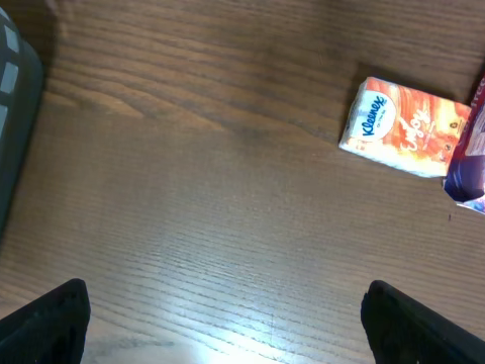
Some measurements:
Question: Across and up/down, how far is the orange packet at (406, 124) from where the TCP is pointing?
A. left: 12.9 cm / up: 0.8 cm B. right: 12.9 cm / up: 0.8 cm
Answer: B. right: 12.9 cm / up: 0.8 cm

Question: In gripper-forward terms, how far away is the orange packet at (406, 124) from the tips?
A. 8.5 cm B. 2.6 cm C. 4.7 cm D. 15.3 cm
Answer: D. 15.3 cm

